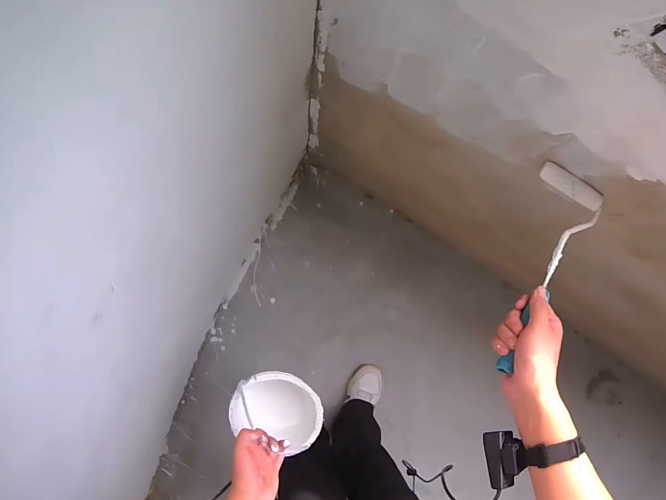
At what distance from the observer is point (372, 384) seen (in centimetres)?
111.3

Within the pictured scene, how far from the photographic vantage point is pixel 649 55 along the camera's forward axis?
0.722ft

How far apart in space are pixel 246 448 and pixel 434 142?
0.563m

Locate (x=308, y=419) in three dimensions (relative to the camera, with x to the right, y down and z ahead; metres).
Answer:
(-0.064, 0.335, 0.741)

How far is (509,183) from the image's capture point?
22.82 inches

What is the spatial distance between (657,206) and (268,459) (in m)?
0.667

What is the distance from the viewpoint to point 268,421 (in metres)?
0.706

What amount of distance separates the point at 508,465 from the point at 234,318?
36.45 inches

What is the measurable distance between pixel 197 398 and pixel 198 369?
8.7 cm

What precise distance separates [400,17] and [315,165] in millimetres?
762

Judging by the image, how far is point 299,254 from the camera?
1.161 meters

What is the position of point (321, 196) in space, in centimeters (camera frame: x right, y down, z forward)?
(-3.6, -15.9, 116.1)

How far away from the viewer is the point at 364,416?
1.088 meters

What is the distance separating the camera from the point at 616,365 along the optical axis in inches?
49.75

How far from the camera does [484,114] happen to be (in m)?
0.477

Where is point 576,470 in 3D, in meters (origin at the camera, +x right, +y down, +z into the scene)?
(0.235, 0.227, 0.293)

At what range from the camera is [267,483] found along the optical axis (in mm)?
482
